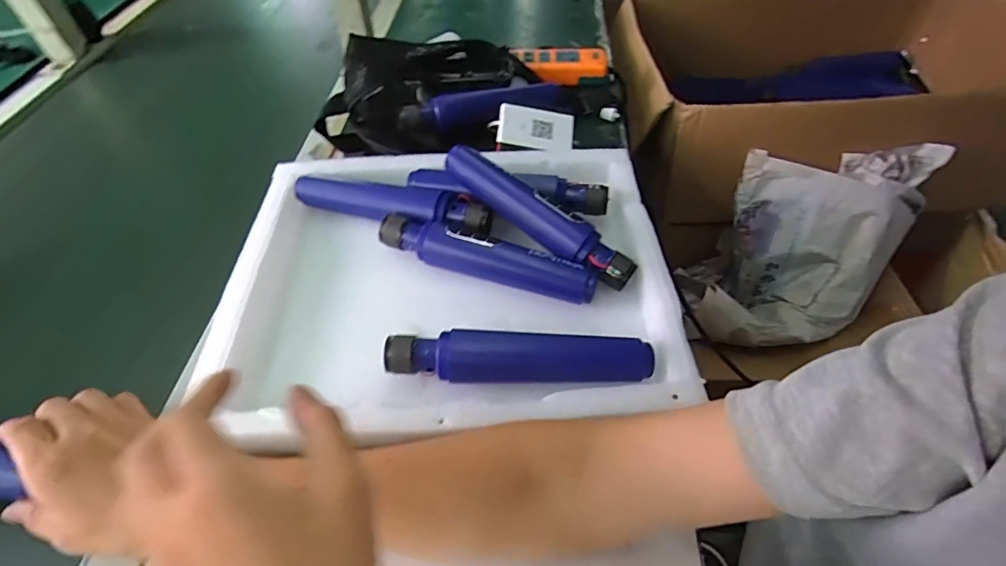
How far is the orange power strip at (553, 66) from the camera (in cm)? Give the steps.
Endpoints: (511, 53), (607, 54)
Physical size ~ 13.1 cm
Size in the image = sqrt((607 - 511)**2 + (54 - 53)**2) = 96 px
Focal length ~ 490 px
Depth = focal length * physical size / size in the image = 490 * 13.1 / 96 = 66.9 cm
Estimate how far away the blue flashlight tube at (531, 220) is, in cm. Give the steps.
Endpoints: (445, 158), (630, 277)
Physical size ~ 19.0 cm
Size in the image = sqrt((630 - 445)**2 + (277 - 158)**2) = 220 px
Depth = focal length * physical size / size in the image = 490 * 19.0 / 220 = 42.3 cm
